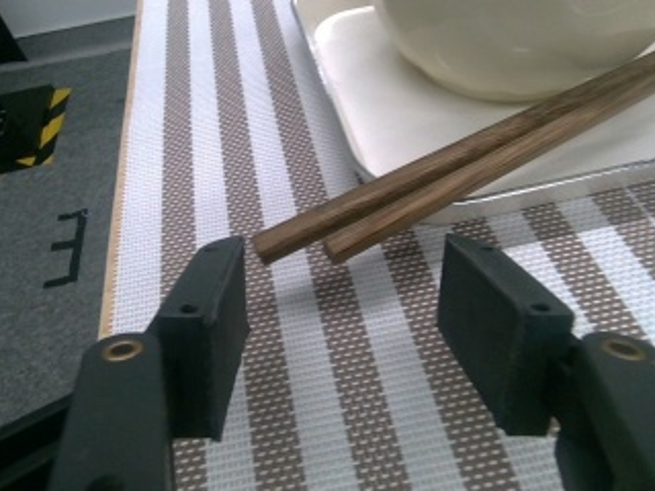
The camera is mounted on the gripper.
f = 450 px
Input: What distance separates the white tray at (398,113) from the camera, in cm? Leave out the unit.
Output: 16.7
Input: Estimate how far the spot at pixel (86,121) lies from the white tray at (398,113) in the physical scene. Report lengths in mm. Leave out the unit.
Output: 1227
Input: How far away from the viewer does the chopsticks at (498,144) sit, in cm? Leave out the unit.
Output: 13.0
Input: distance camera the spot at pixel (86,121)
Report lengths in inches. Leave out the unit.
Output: 45.4
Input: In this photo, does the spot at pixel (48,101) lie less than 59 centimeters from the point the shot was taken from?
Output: No.
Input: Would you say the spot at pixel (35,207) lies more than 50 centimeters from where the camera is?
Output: Yes.
